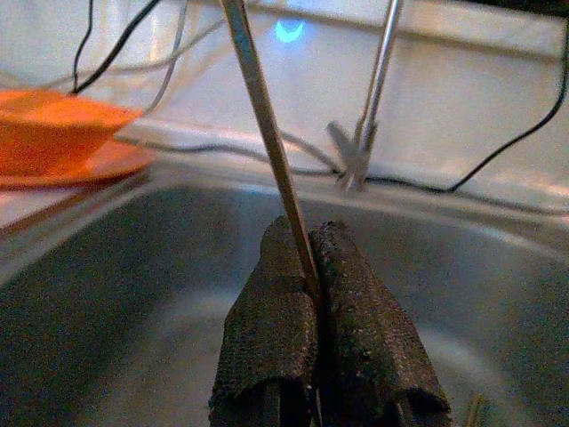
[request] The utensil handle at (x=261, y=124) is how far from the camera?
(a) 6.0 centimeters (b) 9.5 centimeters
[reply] a
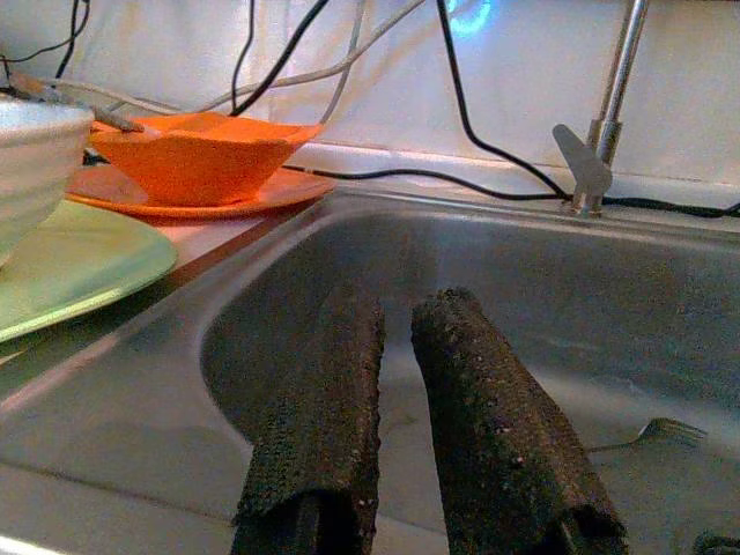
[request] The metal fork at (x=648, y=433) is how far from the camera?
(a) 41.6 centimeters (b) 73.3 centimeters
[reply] a
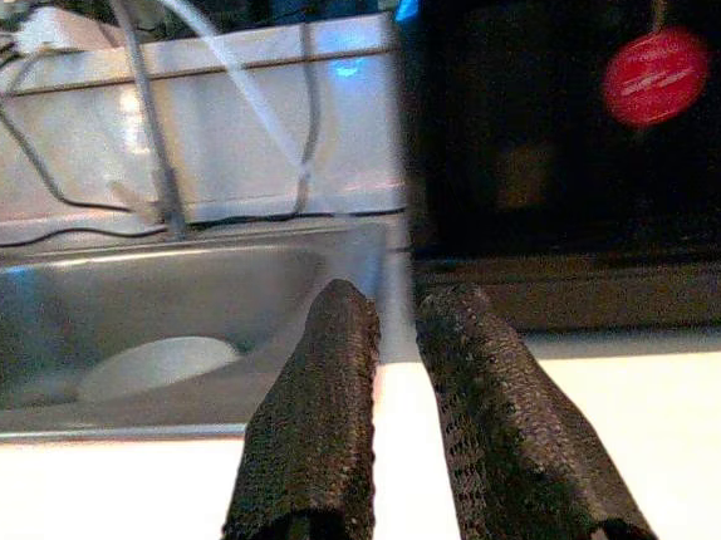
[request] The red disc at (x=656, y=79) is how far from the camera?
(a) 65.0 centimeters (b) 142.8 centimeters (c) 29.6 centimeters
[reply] c
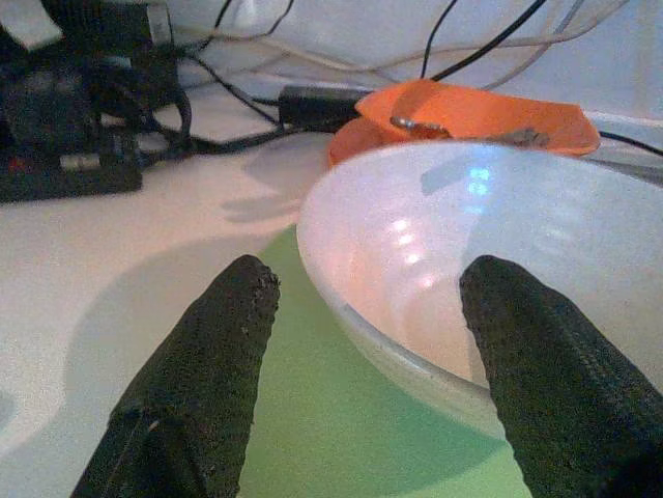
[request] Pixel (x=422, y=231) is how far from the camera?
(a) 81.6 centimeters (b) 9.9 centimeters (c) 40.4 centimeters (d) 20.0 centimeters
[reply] d
